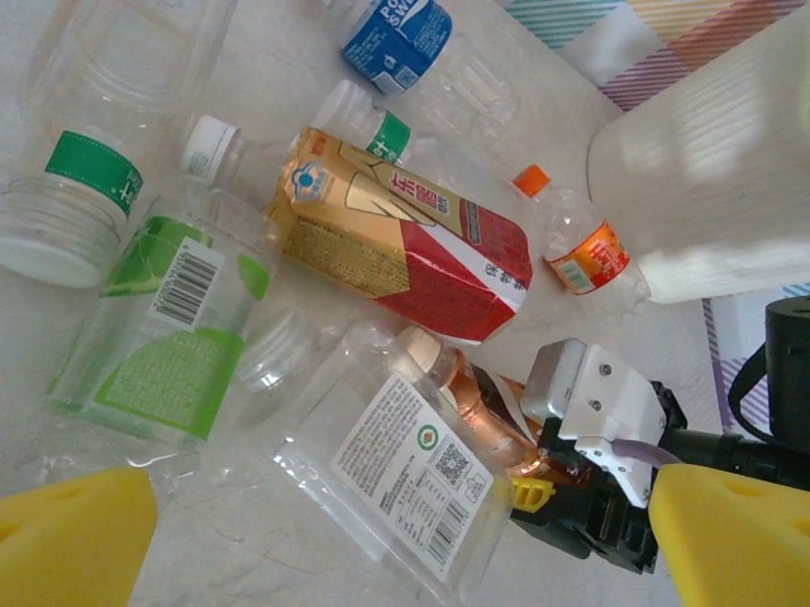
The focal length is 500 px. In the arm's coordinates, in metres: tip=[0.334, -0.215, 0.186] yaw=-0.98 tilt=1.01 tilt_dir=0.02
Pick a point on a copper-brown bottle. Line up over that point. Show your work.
Copper-brown bottle: pixel (471, 407)
Spot straight below the gripper: (151, 486)
Gap right in the image: about 0.140 m
Gap up in the image: about 0.038 m
Image right, in the arm's axes = (cos(yaw), sin(yaw)) = (cos(-0.98), sin(-0.98)) = (0.557, -0.830)
Image up, in the arm's axes = (-sin(yaw), cos(yaw)) = (0.830, 0.557)
Move = gap right * image right + gap up * image up = 0.140 * (0.557, -0.830) + 0.038 * (0.830, 0.557) = (0.110, -0.095) m
Goal = tip + move = (0.334, -0.215) + (0.110, -0.095) = (0.444, -0.310) m
Distance to move = sqrt(0.110^2 + (-0.095)^2) = 0.145 m
Lined up before the move (within 0.02 m)? 0.145 >= 0.02, so no
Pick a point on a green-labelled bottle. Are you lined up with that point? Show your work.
Green-labelled bottle: pixel (165, 329)
Spot straight below the gripper: (151, 486)
Gap right in the image: about -0.019 m (as if seen from straight overhead; perspective puts the point's pixel right of the landing spot)
Gap up in the image: about 0.052 m
Image right, in the arm's axes = (cos(yaw), sin(yaw)) = (cos(-0.98), sin(-0.98)) = (0.557, -0.830)
Image up, in the arm's axes = (-sin(yaw), cos(yaw)) = (0.830, 0.557)
Move = gap right * image right + gap up * image up = -0.019 * (0.557, -0.830) + 0.052 * (0.830, 0.557) = (0.033, 0.045) m
Goal = tip + move = (0.334, -0.215) + (0.033, 0.045) = (0.367, -0.170) m
Distance to move = sqrt(0.033^2 + 0.045^2) = 0.056 m
Lined up (within 0.02 m)? 0.056 >= 0.02, so no
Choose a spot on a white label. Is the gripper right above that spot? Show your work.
White label: pixel (405, 474)
Spot straight below the gripper: (151, 486)
Gap right in the image: about 0.098 m
Gap up in the image: about 0.004 m
Image right, in the arm's axes = (cos(yaw), sin(yaw)) = (cos(-0.98), sin(-0.98)) = (0.557, -0.830)
Image up, in the arm's axes = (-sin(yaw), cos(yaw)) = (0.830, 0.557)
Move = gap right * image right + gap up * image up = 0.098 * (0.557, -0.830) + 0.004 * (0.830, 0.557) = (0.058, -0.079) m
Goal = tip + move = (0.334, -0.215) + (0.058, -0.079) = (0.392, -0.294) m
Distance to move = sqrt(0.058^2 + (-0.079)^2) = 0.098 m
Lined up (within 0.02 m)? 0.098 >= 0.02, so no
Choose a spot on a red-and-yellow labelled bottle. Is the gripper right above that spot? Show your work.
Red-and-yellow labelled bottle: pixel (399, 240)
Spot straight below the gripper: (151, 486)
Gap right in the image: about 0.072 m
Gap up in the image: about 0.107 m
Image right, in the arm's axes = (cos(yaw), sin(yaw)) = (cos(-0.98), sin(-0.98)) = (0.557, -0.830)
Image up, in the arm's axes = (-sin(yaw), cos(yaw)) = (0.830, 0.557)
Move = gap right * image right + gap up * image up = 0.072 * (0.557, -0.830) + 0.107 * (0.830, 0.557) = (0.129, 0.000) m
Goal = tip + move = (0.334, -0.215) + (0.129, 0.000) = (0.463, -0.215) m
Distance to move = sqrt(0.129^2 + 0.000^2) = 0.129 m
Lined up (within 0.02 m)? 0.129 >= 0.02, so no
